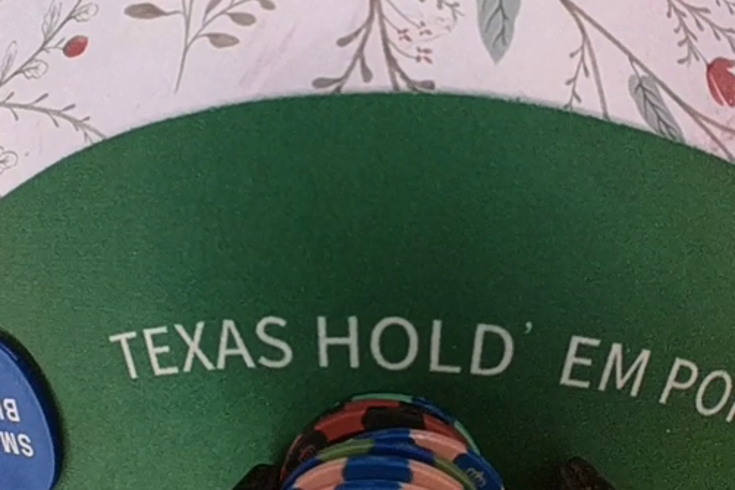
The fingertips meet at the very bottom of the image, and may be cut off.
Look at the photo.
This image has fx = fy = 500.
What's the distance from the claw tips to the blue disc at pixel [0, 411]? [metres] roughly 0.108 meters
